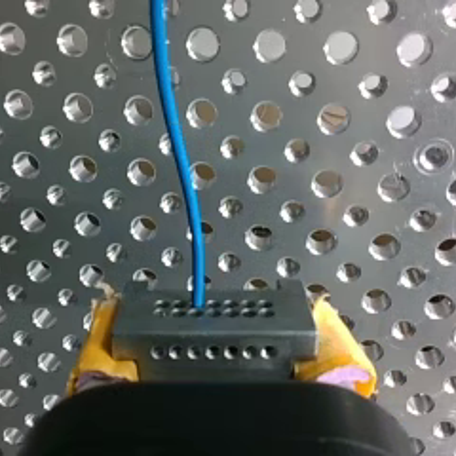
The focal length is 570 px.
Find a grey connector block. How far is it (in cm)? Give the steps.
Position in the image: (236, 341)
Opposite edges: (112, 332), (314, 330)
Size in pixels = sqrt((314 - 112)**2 + (332 - 330)**2) = 202 px
True size ~ 4.1 cm
Depth = focal length * true size / size in pixels = 570 * 4.1 / 202 = 11.6 cm
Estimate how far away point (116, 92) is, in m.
0.180
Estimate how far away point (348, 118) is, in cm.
17.2
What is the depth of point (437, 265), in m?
0.186
